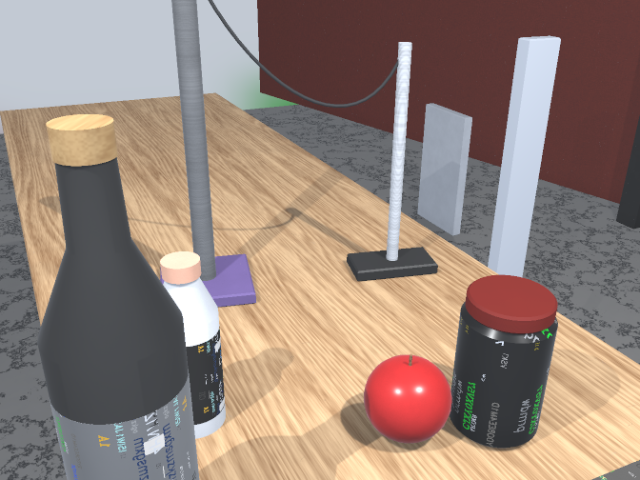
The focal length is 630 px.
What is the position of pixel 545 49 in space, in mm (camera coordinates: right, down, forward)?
(593, -502, 1641)

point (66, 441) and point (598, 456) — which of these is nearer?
point (66, 441)

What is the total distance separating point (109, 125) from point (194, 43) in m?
0.369

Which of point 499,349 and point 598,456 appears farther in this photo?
point 598,456

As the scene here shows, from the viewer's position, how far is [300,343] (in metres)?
0.664

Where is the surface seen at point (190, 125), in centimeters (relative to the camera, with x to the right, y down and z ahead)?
(-13.7, -12.1, 67.3)

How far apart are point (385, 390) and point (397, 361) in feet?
0.097

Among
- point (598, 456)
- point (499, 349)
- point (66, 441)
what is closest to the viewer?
point (66, 441)

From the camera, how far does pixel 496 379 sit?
49.1 cm

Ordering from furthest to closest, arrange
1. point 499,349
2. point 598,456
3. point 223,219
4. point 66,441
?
1. point 223,219
2. point 598,456
3. point 499,349
4. point 66,441

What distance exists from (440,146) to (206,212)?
2304mm

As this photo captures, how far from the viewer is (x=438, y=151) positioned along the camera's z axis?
9.528 ft

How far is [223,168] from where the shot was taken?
1.171 metres

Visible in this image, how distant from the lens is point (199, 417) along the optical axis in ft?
1.735

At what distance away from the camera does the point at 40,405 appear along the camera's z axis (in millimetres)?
1859

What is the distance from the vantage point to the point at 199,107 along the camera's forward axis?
66.9cm

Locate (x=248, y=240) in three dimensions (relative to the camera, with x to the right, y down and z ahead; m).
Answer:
(-0.100, 0.001, 0.890)

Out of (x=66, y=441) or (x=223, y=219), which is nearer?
(x=66, y=441)

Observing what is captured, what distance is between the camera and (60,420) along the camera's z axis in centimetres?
34.5

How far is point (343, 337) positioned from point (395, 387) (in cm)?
17.6

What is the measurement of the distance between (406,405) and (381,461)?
2.19 inches

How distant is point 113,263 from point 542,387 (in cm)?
35.4

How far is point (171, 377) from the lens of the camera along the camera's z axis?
34.9cm
